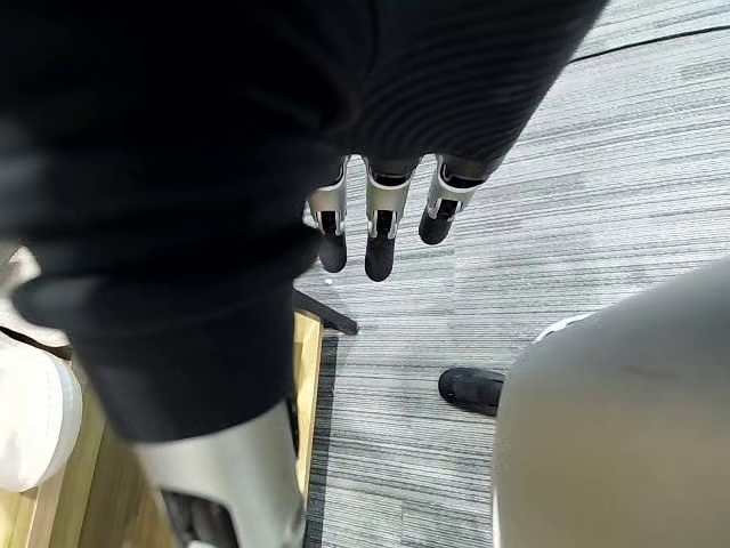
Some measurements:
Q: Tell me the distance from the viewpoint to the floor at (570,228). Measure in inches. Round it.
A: Somewhere near 21 in.
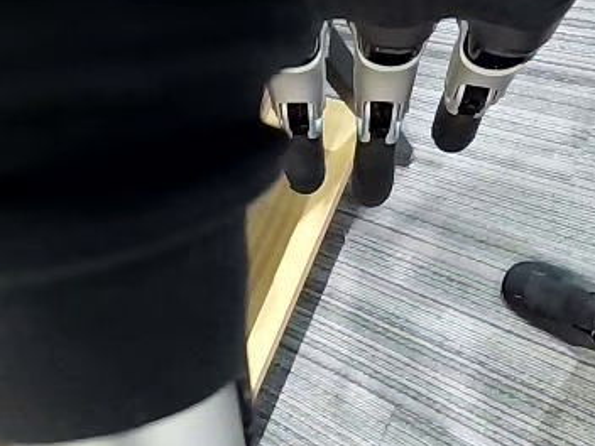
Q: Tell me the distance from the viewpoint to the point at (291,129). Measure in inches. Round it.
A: Somewhere near 5 in.
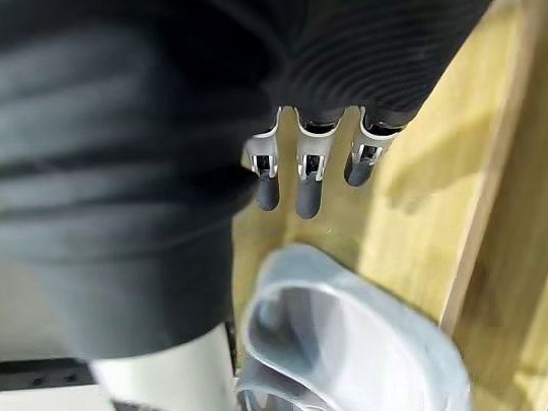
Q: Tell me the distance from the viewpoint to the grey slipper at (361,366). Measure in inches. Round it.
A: Somewhere near 8 in.
